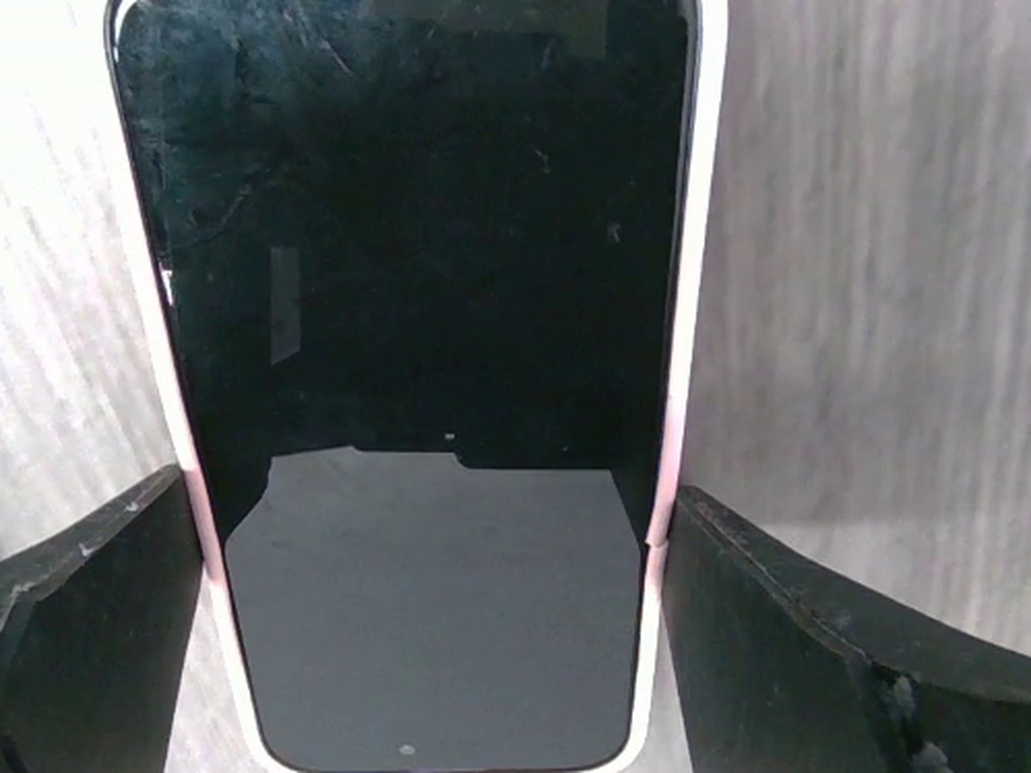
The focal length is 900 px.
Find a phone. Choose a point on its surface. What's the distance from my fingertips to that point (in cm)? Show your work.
Where the fingertips would meet: pixel (432, 495), depth ≈ 14.9 cm
Phone: pixel (418, 69), depth ≈ 10.5 cm
Ahead = object depth − fingertip depth = 10.5 − 14.9 = -4.4 cm
Right of the fingertips ≈ -0.1 cm
Down from the fingertips ≈ -5.5 cm
Total distance = √(ahead² + right² + down²) = √((-4.4)² + (-0.1)² + (-5.5)²) = 7.0 cm
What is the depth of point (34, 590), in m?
0.091
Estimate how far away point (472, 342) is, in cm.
12.3
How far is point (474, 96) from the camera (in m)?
0.107
